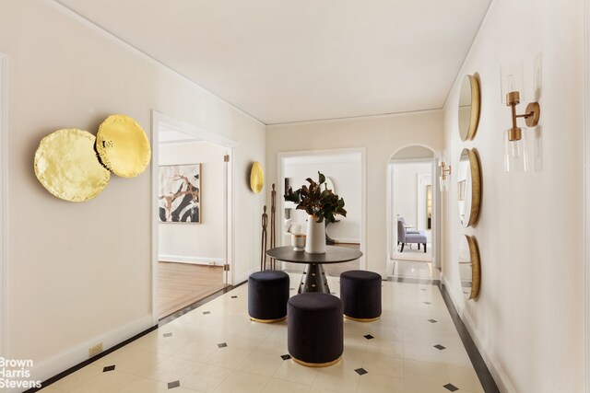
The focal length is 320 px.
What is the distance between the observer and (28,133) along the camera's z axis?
88.0 inches

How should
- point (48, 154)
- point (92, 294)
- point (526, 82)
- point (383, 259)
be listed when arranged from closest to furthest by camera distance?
1. point (526, 82)
2. point (48, 154)
3. point (92, 294)
4. point (383, 259)

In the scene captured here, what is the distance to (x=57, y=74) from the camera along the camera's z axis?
96.2 inches

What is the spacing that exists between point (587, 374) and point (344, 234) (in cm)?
940

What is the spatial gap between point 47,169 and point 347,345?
9.36 ft

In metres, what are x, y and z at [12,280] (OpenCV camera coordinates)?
(-1.90, 0.57, 2.14)

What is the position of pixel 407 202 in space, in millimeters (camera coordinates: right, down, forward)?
(3757, 186, 10633)

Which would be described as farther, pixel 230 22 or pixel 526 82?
pixel 230 22

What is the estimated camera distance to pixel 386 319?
360 cm

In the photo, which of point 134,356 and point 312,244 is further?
point 312,244

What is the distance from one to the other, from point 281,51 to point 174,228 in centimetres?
505

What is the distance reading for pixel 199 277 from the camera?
5621 millimetres

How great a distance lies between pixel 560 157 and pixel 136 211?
3.31 metres

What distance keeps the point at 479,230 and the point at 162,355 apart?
3033 mm

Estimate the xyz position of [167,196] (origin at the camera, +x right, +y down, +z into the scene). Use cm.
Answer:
(-283, 0, 703)

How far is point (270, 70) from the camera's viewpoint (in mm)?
3707

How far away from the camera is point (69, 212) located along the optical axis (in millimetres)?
2521

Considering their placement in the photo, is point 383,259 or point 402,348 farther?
point 383,259

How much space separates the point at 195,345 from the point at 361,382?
1.55 metres

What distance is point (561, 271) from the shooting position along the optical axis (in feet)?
4.67

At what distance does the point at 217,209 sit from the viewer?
6.72 meters

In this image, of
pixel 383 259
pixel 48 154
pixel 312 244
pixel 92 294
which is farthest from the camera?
pixel 383 259

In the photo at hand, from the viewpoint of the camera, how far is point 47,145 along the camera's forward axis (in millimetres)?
2273
